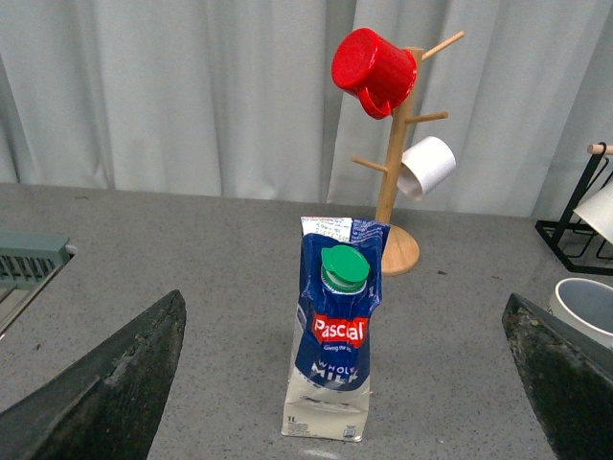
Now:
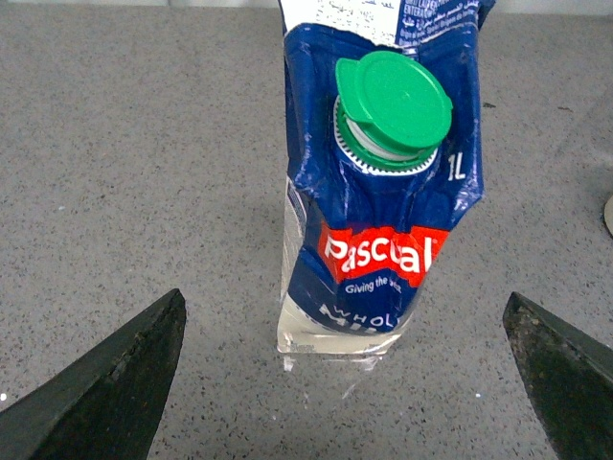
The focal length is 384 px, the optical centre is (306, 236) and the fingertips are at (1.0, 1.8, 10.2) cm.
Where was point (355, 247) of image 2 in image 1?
[329, 326]
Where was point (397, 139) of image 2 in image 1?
[345, 278]
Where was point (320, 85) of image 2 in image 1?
[315, 257]
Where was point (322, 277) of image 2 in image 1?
[313, 343]
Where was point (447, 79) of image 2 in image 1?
[369, 255]
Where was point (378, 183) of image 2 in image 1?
[339, 297]
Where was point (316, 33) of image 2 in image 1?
[315, 236]
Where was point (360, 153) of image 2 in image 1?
[331, 284]
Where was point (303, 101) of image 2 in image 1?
[308, 262]
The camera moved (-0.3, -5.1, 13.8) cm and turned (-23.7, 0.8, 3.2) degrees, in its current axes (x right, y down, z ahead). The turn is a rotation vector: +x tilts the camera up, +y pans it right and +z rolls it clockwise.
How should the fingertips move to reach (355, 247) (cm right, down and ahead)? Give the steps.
Match in image 1: (329, 326)
Lens distortion: small
Corrected for the turn = (329, 326) rotated by (23.7, -0.8, -3.2) degrees = (324, 164)
Shift in y = 164 - 247 = -83 px
Pixels from centre = 164 - 236 = -72 px
Depth = (focal length · move down - pixels from centre · move ahead) / shift = (384 · (-5.1) - (-72) · 13.8) / (-83) = (-1958.4 - (-993.6)) / (-83) = -964.8 / (-83) = 11.6 cm
Right of the camera = (x - centre x) · depth / focal length = (355 - 306) · 11.6 / 384 = 1.5 cm
Down from the camera = (y - centre y) · depth / focal length = (247 - 236) · 11.6 / 384 = 0.3 cm
Offset = (right, down, depth) - fingertips = (1.5, 0.3, 11.6) - (1.0, 1.8, 10.2) = (0.5, -1.5, 1.4) cm
Between the fingers? no
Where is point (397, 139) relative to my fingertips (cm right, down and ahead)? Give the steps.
Match in image 1: (345, 278)
Lens distortion: small
Corrected for the turn = (345, 278) rotated by (23.7, -0.8, -3.2) degrees = (339, 113)
Shift in x = 339 - 397 = -58 px
Pixels from centre = 339 - 306 = 33 px
Depth = (focal length · move right - pixels from centre · move ahead) / shift = (384 · (-0.3) - 33 · 13.8) / (-58) = (-115.2 - 455.4) / (-58) = -570.6 / (-58) = 9.8 cm
Right of the camera = (x - centre x) · depth / focal length = (397 - 306) · 9.8 / 384 = 2.3 cm
Down from the camera = (y - centre y) · depth / focal length = (139 - 236) · 9.8 / 384 = -2.5 cm
Offset = (right, down, depth) - fingertips = (2.3, -2.5, 9.8) - (1.0, 1.8, 10.2) = (1.3, -4.3, -0.4) cm
Between the fingers? no
